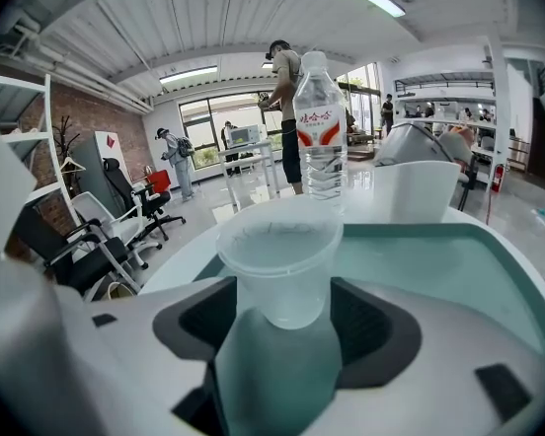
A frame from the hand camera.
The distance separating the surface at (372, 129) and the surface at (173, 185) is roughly 8.1 m.
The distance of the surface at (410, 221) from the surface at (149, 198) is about 2.1 m.
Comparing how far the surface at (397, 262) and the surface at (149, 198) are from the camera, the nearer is the surface at (397, 262).
